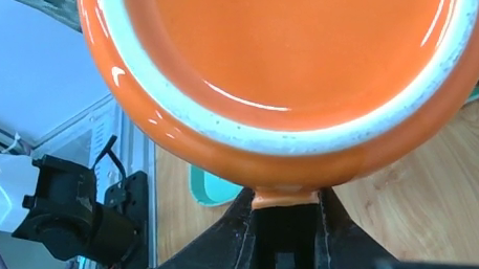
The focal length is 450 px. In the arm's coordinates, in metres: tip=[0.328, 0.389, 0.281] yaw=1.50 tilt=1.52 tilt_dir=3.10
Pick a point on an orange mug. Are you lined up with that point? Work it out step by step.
Orange mug: at (290, 14)
Where the gripper would land if lowered vertically: (270, 194)
Gap right in the picture ≈ 0.037 m
Gap up in the picture ≈ 0.008 m
Picture right, in the arm's axes = (cos(yaw), sin(yaw)) = (cos(1.50), sin(1.50)) = (0.071, 0.997)
Picture up, in the arm's axes = (-sin(yaw), cos(yaw)) = (-0.997, 0.071)
Move = gap right × picture right + gap up × picture up = 0.037 × (0.071, 0.997) + 0.008 × (-0.997, 0.071) = (-0.005, 0.037) m
Goal = tip + move = (0.328, 0.389) + (-0.005, 0.037) = (0.323, 0.426) m
Distance to move = √((-0.005)² + 0.037²) = 0.037 m
Lined up (within 0.02 m)? 0.037 ≥ 0.02, so no
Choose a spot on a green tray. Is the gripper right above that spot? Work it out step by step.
Green tray: at (213, 192)
Where the gripper would land if lowered vertically: (270, 194)
Gap right in the picture ≈ -0.224 m
Gap up in the picture ≈ 0.193 m
Picture right, in the arm's axes = (cos(yaw), sin(yaw)) = (cos(1.50), sin(1.50)) = (0.071, 0.997)
Picture up, in the arm's axes = (-sin(yaw), cos(yaw)) = (-0.997, 0.071)
Move = gap right × picture right + gap up × picture up = -0.224 × (0.071, 0.997) + 0.193 × (-0.997, 0.071) = (-0.208, -0.210) m
Goal = tip + move = (0.328, 0.389) + (-0.208, -0.210) = (0.120, 0.179) m
Distance to move = √((-0.208)² + (-0.210)²) = 0.296 m
Lined up (within 0.02 m)? 0.296 ≥ 0.02, so no
